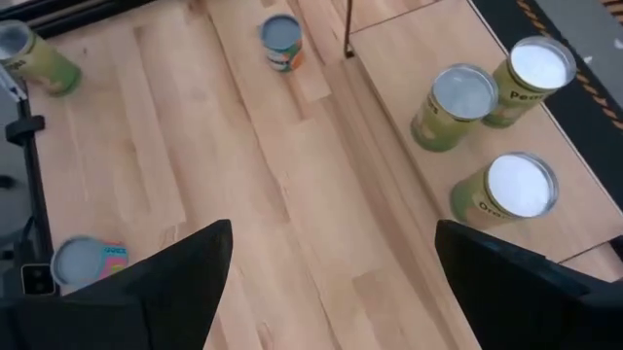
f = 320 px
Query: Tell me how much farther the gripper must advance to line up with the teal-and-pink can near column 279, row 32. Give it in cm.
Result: 43.2 centimetres
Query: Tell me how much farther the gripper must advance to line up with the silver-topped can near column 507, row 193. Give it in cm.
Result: 18.6 centimetres
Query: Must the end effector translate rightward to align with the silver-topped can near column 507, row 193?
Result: yes
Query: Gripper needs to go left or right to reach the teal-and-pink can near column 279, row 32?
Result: left
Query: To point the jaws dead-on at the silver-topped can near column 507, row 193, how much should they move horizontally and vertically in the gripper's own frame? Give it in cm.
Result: right: 18.1 centimetres, then down: 6.6 centimetres
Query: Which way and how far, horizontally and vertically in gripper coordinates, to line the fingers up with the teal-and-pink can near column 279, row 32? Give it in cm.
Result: left: 5.7 centimetres, then up: 9.4 centimetres
